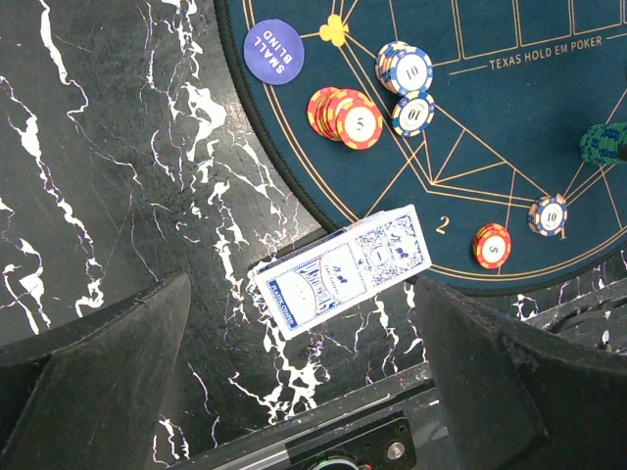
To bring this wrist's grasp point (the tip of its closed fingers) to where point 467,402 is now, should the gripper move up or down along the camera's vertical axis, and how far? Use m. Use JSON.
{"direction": "down", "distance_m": 0.027}

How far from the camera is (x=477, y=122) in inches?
14.14

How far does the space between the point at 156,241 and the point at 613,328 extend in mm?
541

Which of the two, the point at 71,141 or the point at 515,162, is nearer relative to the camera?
the point at 71,141

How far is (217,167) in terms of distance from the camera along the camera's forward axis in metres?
0.310

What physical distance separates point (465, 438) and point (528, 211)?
0.354m

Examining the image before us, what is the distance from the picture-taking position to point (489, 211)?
38.1cm

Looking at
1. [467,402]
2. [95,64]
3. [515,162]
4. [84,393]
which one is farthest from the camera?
[515,162]

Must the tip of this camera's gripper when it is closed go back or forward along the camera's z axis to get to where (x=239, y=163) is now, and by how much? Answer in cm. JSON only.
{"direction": "forward", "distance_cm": 16.5}

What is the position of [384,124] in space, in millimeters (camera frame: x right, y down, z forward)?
(68, -99, 335)

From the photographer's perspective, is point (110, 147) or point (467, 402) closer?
point (467, 402)

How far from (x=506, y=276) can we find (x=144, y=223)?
1.171 ft

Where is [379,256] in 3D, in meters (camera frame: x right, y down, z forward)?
(0.064, 0.016, 0.336)

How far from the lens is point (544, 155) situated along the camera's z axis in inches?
15.18

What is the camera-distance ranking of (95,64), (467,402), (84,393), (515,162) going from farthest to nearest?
(515,162) > (95,64) > (467,402) > (84,393)

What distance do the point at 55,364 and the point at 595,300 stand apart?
0.548 m

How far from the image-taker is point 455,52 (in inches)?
13.40

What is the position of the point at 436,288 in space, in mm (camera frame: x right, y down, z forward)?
(44, 17, 130)

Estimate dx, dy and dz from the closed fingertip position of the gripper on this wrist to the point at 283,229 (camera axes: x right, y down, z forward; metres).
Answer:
(-0.018, -0.026, 0.185)

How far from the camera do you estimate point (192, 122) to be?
29.9 cm

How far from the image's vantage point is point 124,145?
290mm

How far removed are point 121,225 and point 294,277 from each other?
143mm

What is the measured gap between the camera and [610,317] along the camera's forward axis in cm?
46.8

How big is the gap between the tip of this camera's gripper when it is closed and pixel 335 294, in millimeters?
190

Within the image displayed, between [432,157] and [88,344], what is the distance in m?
0.332

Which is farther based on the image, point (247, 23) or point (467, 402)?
point (247, 23)

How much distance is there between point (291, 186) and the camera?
1.072 feet
